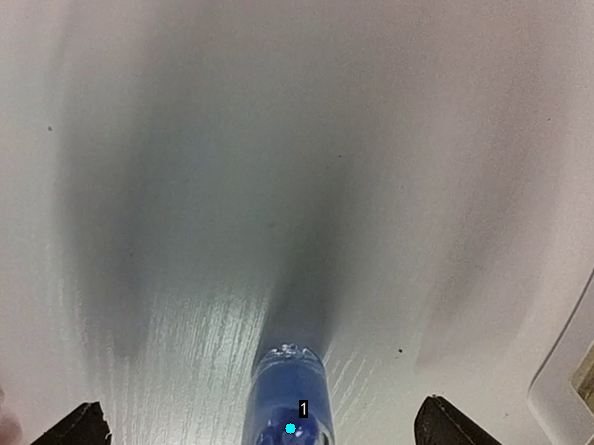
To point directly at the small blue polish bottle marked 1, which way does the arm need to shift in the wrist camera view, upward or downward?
Up, in the image.

